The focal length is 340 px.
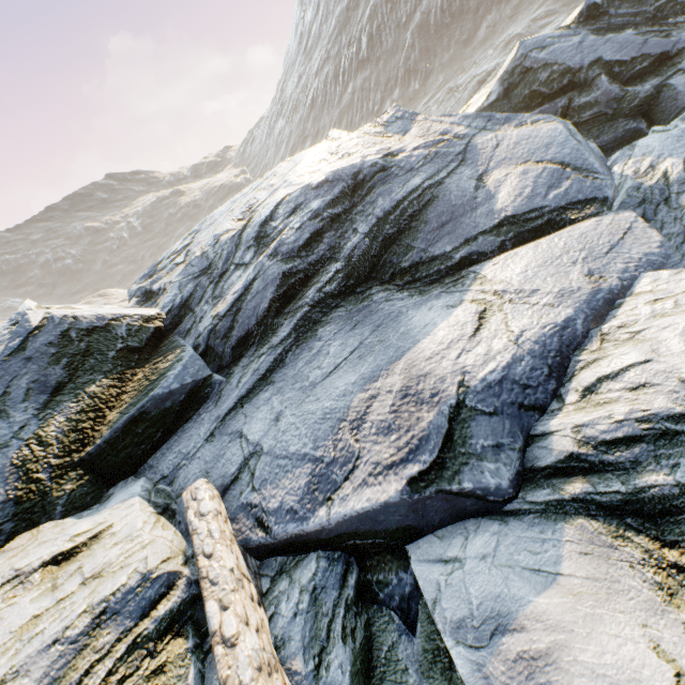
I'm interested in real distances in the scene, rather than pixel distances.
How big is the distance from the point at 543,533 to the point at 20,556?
25.9 ft

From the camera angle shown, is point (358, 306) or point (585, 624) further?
point (358, 306)

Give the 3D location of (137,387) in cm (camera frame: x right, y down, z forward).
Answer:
(-525, 116, 877)

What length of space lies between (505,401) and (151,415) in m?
7.56

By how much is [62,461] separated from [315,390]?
550 centimetres

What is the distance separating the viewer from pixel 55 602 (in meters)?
4.37

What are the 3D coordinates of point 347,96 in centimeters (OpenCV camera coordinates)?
(107, -5455, 7606)

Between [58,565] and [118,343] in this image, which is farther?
[118,343]

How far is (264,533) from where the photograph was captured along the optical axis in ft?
17.6

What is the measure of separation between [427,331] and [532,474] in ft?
10.0

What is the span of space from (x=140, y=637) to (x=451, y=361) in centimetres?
564

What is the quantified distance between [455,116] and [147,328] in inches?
504

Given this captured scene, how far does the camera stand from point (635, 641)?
3.13 meters

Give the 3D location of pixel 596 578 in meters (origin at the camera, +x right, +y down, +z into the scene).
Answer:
(2.71, 2.52, 3.66)

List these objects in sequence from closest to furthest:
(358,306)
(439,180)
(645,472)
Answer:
(645,472) < (358,306) < (439,180)

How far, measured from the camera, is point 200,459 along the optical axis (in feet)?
24.1

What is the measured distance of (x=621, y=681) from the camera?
2.98m

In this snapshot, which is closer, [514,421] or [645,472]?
[645,472]

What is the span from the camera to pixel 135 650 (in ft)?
13.0

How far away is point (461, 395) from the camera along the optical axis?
213 inches

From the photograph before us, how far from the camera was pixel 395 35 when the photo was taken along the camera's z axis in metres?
69.4

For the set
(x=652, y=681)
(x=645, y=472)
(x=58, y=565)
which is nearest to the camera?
(x=652, y=681)

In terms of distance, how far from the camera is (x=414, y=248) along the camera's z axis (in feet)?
30.6
